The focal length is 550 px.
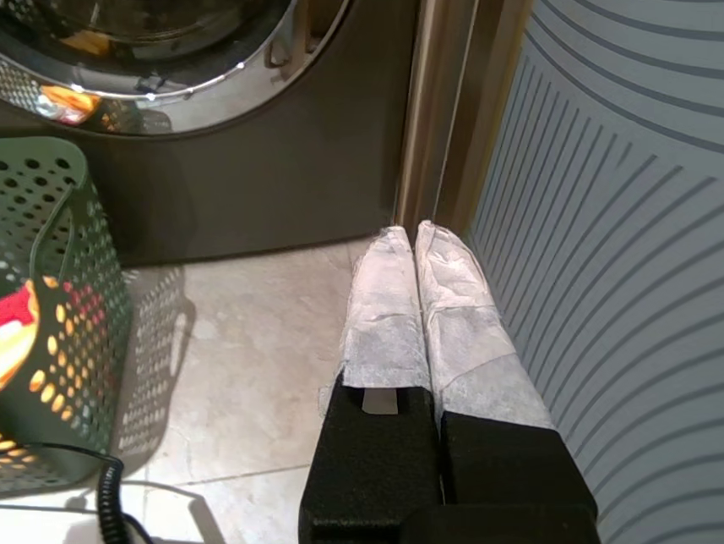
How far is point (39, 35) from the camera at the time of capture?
62.7cm

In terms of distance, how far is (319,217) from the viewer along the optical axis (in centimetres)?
94.1

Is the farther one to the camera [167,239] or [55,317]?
[167,239]

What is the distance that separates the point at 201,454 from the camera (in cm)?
77.6

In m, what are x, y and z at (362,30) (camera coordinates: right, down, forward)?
(0.001, -0.310, 0.690)

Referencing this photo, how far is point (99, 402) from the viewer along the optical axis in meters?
0.70

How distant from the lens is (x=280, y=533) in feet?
2.35

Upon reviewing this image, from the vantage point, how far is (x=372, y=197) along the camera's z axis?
93.0 cm

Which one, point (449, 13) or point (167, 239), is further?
point (167, 239)

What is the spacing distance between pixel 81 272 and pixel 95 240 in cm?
6.0

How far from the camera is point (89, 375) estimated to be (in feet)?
2.20

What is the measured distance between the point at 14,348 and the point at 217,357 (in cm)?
28.1

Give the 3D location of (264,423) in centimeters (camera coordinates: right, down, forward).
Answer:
(-14.3, 22.0, 80.9)

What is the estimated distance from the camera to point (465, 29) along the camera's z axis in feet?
0.84

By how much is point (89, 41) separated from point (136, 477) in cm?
56.3

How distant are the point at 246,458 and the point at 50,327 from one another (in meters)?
0.33
